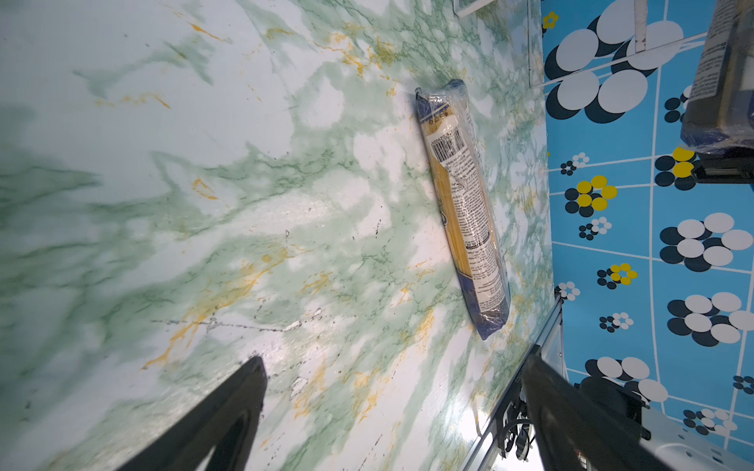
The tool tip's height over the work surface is 89 mm.
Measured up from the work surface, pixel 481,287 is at 26 mm.
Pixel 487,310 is 24 mm above the work surface.
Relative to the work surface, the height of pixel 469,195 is 35 mm.
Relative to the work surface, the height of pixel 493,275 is 35 mm.
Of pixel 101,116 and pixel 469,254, pixel 469,254 is higher.
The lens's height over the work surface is 154 mm.
